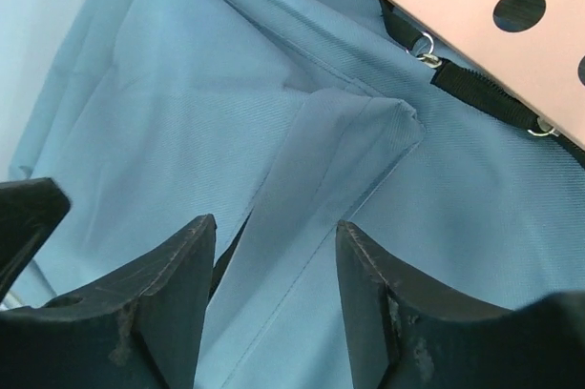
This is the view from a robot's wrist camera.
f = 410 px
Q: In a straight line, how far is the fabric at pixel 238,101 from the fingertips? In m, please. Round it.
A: ~0.08 m
